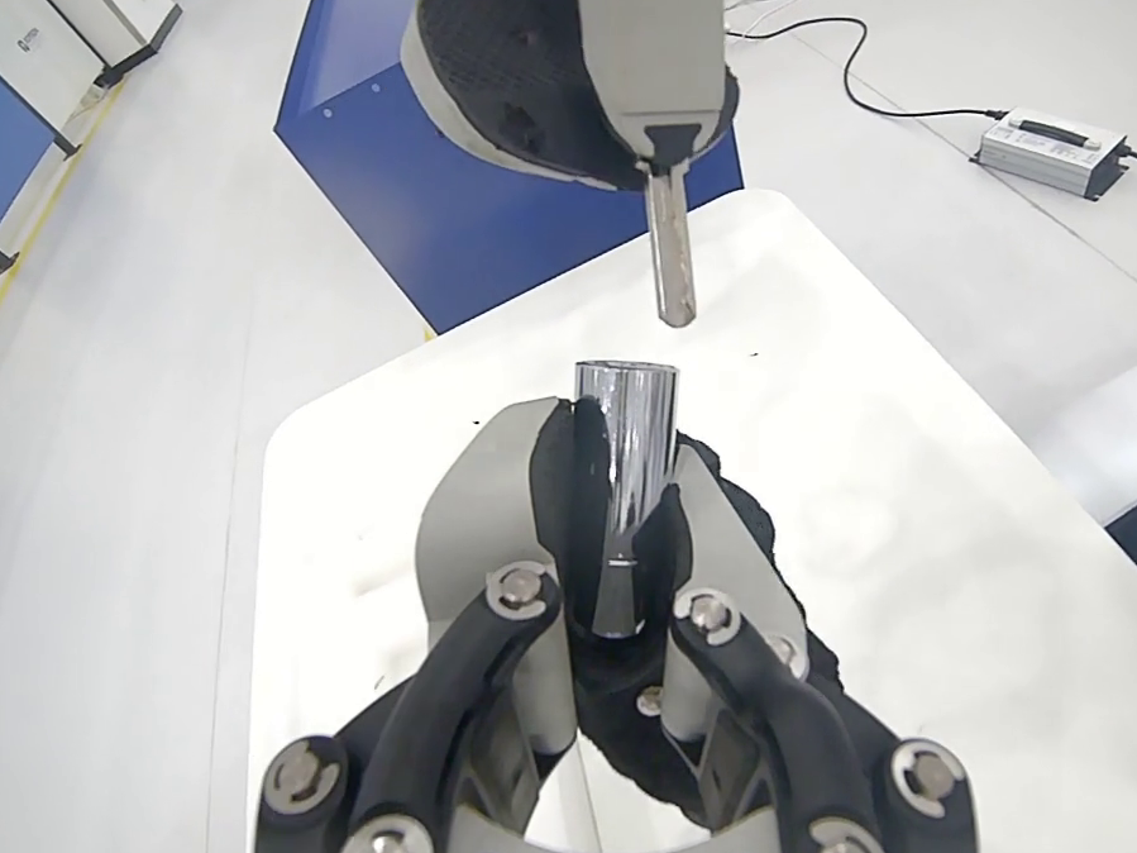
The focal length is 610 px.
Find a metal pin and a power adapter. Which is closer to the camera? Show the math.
Metal pin: pixel (665, 189), depth: about 10.3 cm
Power adapter: pixel (1042, 147), depth: about 125.4 cm
Comparison: 10.3 < 125.4
Closer: metal pin
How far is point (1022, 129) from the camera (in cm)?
130.6
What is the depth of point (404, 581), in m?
0.45
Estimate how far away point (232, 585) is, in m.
1.39
